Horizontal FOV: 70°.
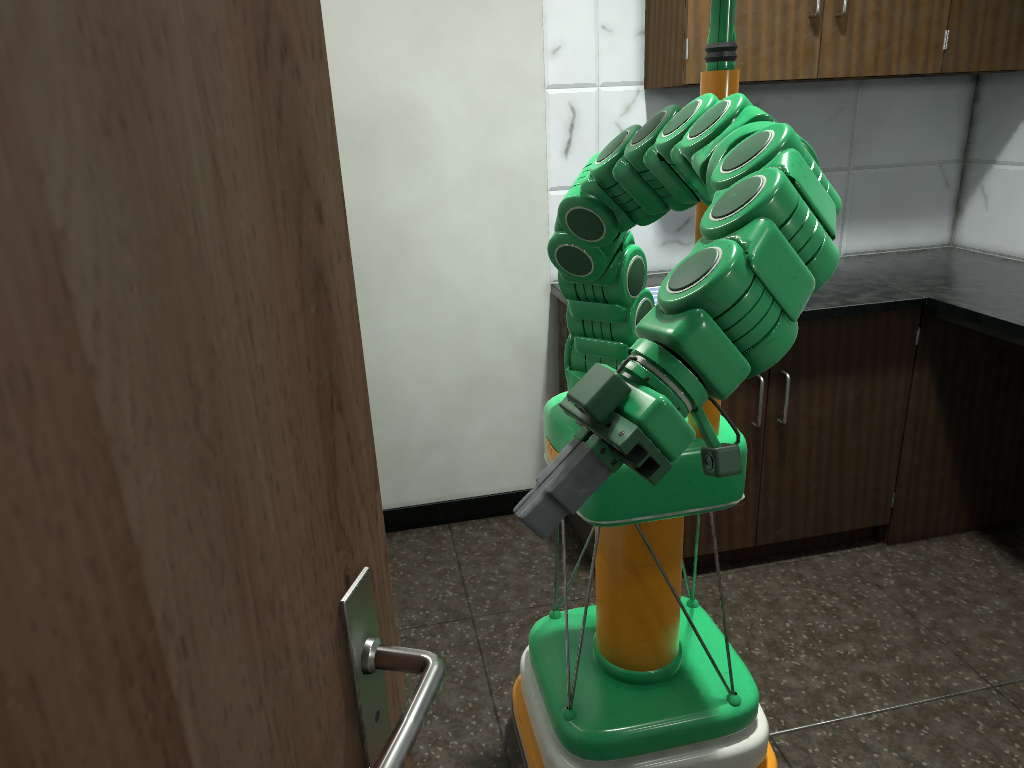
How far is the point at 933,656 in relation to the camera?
1.903 meters

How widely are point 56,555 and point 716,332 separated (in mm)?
419

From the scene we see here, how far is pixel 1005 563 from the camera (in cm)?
226.2

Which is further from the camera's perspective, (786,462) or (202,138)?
(786,462)

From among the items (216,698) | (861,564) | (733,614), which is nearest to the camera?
(216,698)

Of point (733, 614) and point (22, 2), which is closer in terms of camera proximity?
point (22, 2)

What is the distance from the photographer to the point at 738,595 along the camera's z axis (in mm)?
2176

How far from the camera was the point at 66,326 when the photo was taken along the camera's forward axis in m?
0.260

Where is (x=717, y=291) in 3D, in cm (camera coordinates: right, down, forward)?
(14.6, -6.6, 51.9)

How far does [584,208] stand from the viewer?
102.8cm

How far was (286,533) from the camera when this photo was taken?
0.411 meters

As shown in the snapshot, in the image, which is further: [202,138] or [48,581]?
[202,138]

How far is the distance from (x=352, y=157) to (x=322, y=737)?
1962mm

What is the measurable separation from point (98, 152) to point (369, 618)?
354mm

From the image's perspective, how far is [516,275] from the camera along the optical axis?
239.5cm

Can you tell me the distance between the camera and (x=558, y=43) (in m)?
2.181

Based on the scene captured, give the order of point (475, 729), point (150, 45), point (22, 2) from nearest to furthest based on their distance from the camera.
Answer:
1. point (22, 2)
2. point (150, 45)
3. point (475, 729)

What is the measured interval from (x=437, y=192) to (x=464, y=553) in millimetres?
1176

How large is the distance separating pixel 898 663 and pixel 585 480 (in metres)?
1.763

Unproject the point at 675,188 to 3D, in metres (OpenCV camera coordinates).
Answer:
(0.200, -0.239, 0.895)

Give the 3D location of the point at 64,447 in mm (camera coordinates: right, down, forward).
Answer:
(-160, 23, 261)

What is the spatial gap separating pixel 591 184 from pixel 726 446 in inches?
21.20

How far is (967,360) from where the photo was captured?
2202 millimetres
